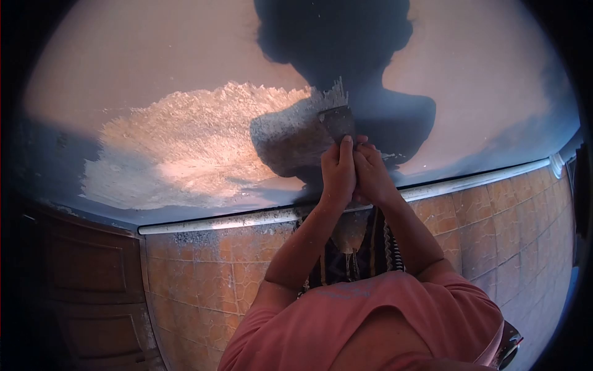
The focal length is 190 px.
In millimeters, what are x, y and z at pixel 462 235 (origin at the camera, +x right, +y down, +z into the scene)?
(811, 218, 658)

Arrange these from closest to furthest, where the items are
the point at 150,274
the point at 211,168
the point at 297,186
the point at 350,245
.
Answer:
the point at 211,168 → the point at 297,186 → the point at 350,245 → the point at 150,274

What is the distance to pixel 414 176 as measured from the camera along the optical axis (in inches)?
25.01

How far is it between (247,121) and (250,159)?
14.5 cm

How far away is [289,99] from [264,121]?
2.74 inches

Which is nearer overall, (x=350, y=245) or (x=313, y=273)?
(x=313, y=273)

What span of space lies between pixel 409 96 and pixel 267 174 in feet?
1.365

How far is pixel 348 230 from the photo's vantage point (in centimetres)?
81.7

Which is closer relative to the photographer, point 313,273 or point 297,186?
point 313,273

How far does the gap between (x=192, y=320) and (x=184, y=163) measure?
1.033 metres

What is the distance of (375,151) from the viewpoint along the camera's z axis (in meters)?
0.297

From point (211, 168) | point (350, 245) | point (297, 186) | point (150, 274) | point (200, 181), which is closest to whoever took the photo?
point (211, 168)

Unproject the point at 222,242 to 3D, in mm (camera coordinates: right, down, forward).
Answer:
(-415, 281, 954)

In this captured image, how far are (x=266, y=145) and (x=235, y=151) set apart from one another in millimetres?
72

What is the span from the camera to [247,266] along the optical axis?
890 mm

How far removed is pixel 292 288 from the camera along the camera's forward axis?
1.125 ft

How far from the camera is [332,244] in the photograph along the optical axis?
0.646 metres

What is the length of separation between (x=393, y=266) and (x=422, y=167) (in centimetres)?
37.5

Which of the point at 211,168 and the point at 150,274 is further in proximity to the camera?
the point at 150,274

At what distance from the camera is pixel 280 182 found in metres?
0.613

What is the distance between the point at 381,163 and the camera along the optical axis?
288mm

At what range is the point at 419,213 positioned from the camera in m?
0.761

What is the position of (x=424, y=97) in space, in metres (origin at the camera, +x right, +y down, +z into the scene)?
(0.236, -0.176, 0.267)
